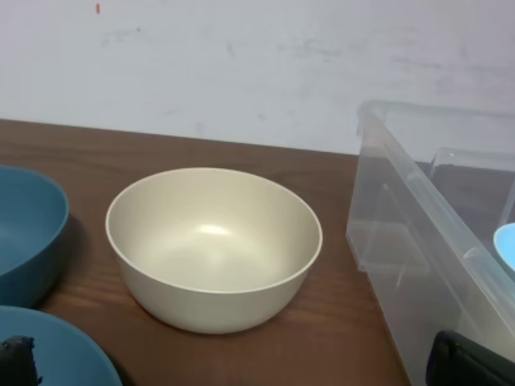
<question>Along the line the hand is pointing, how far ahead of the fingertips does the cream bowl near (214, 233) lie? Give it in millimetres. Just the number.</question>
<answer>278</answer>
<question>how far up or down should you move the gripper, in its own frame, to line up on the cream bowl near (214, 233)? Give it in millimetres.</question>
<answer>down by 124</answer>
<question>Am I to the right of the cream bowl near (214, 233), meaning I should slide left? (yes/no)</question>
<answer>yes</answer>
